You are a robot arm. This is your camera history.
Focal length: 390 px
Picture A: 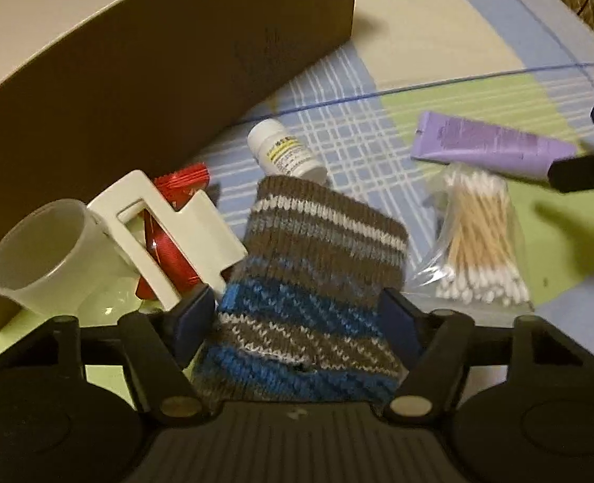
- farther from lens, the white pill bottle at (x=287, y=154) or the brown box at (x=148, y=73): the white pill bottle
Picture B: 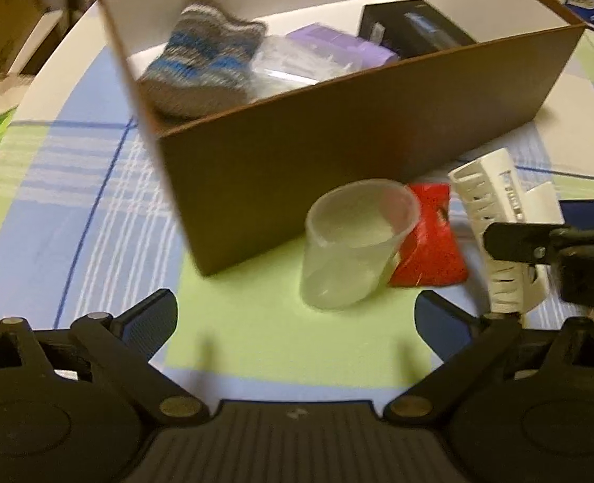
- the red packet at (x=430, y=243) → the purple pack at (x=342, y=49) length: 20 centimeters
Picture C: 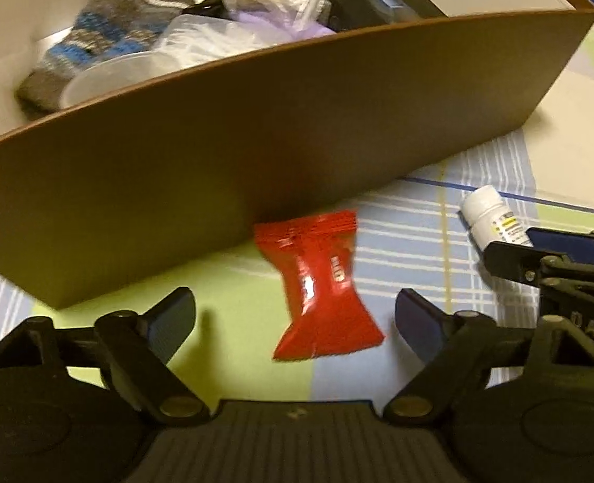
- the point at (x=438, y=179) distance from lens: 23 centimeters
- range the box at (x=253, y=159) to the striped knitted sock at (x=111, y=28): 19 centimeters
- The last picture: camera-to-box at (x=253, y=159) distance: 14 centimeters
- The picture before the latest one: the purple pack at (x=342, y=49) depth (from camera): 31 centimeters
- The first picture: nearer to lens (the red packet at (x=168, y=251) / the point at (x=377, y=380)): the point at (x=377, y=380)
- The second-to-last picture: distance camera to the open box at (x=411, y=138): 22 centimeters
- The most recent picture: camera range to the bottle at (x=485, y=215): 20 centimeters
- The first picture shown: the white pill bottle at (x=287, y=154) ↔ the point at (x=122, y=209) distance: 9 centimeters
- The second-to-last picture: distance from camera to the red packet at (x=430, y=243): 22 centimeters
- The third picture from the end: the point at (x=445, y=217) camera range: 20 centimeters
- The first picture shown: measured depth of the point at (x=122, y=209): 16 centimeters
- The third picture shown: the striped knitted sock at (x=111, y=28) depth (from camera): 23 centimeters
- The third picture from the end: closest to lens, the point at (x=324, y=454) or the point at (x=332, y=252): the point at (x=324, y=454)
